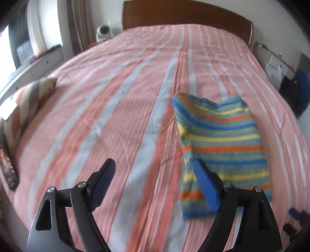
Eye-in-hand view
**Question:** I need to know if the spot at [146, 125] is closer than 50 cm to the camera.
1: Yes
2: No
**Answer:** 1: Yes

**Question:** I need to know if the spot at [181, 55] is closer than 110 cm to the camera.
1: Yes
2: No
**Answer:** 1: Yes

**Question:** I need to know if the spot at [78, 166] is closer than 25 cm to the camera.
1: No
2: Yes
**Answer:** 2: Yes

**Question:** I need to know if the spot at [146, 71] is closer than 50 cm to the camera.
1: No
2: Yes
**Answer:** 2: Yes

